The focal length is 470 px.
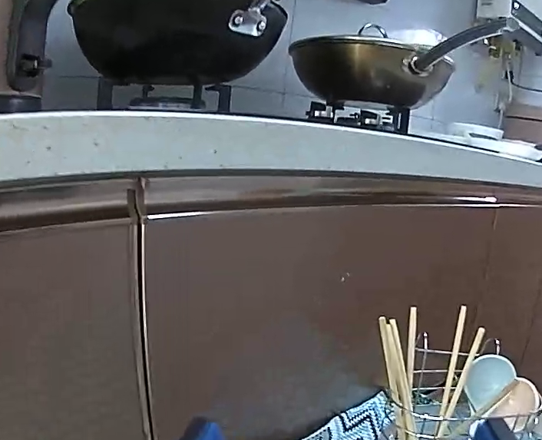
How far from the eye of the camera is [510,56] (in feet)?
5.27

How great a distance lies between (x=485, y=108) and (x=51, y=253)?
1.66m

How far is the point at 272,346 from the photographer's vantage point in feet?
1.54

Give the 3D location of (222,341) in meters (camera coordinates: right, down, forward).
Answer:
(-0.047, 0.112, 0.432)

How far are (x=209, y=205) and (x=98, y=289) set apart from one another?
0.378ft

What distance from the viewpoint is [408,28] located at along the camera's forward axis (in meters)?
1.32

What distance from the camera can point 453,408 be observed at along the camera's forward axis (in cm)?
37.9

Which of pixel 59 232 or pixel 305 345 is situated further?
pixel 305 345

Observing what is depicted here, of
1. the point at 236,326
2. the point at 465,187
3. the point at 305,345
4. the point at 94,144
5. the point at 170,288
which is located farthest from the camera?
the point at 465,187

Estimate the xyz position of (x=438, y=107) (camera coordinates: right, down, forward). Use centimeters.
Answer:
(53.8, -38.6, 146.5)

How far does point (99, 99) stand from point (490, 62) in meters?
1.48

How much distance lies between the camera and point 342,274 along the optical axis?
510mm

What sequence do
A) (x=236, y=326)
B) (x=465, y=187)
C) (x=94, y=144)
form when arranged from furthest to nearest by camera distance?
(x=465, y=187) > (x=236, y=326) > (x=94, y=144)

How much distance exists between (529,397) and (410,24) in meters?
1.25

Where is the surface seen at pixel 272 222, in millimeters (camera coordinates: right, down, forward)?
(2, 2, 441)

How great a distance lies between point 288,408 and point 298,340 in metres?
0.09

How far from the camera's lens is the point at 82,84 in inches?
32.92

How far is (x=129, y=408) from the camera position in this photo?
1.255 feet

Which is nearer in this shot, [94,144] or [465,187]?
[94,144]

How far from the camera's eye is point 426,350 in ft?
2.14

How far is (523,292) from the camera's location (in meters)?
0.84

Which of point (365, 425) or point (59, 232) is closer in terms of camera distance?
point (59, 232)

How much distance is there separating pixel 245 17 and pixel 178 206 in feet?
1.01
